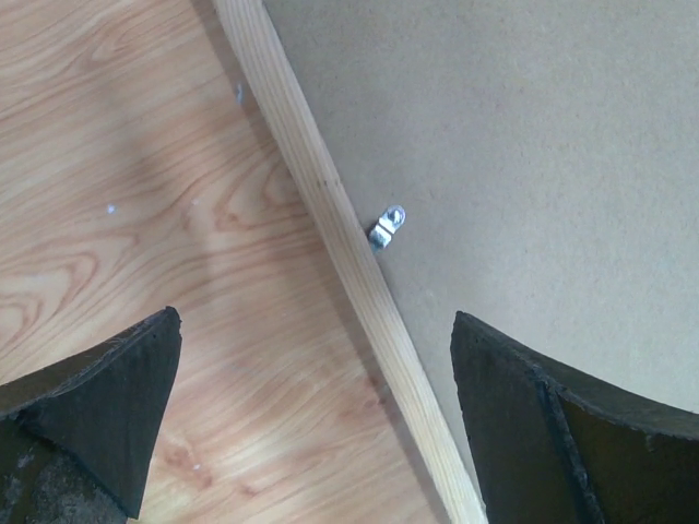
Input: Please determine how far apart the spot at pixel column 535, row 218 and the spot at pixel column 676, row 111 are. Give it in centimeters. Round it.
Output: That's roughly 7 cm.
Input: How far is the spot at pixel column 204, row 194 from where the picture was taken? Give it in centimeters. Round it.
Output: It's about 18 cm away.
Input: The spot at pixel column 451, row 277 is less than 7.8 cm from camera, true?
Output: no
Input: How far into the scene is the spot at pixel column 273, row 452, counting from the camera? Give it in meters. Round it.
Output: 0.21 m or so.
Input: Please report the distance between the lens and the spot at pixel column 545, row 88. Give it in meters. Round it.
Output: Its depth is about 0.18 m.
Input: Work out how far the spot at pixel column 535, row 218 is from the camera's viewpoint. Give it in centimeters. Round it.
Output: Close to 19 cm.
